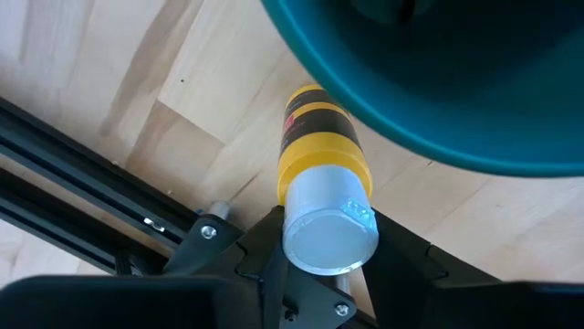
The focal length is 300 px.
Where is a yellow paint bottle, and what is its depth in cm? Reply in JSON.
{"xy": [325, 186], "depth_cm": 8.3}
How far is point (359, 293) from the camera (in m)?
0.23
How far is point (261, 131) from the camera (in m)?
0.17
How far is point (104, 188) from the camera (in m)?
0.18
